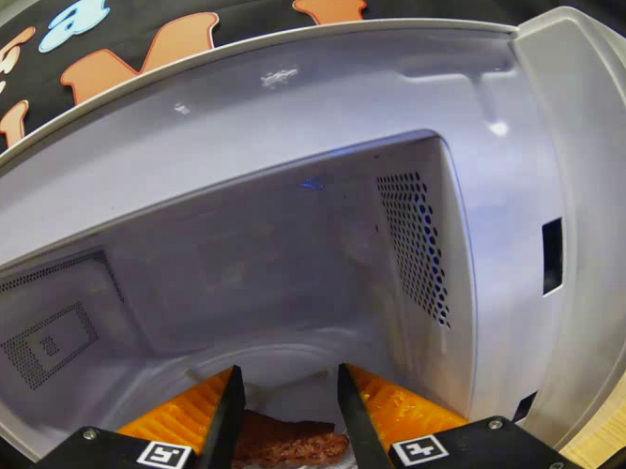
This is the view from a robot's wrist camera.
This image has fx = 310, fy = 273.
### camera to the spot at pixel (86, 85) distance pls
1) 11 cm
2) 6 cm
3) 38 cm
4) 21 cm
3

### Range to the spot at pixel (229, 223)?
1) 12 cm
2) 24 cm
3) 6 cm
2

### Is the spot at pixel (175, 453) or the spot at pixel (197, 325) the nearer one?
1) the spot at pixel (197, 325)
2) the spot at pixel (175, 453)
2

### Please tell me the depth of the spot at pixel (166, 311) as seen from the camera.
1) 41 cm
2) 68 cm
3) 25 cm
3

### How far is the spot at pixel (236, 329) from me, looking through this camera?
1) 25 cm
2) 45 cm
1

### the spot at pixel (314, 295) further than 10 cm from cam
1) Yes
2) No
1

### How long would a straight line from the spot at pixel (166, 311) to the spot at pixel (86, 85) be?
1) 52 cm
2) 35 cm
1

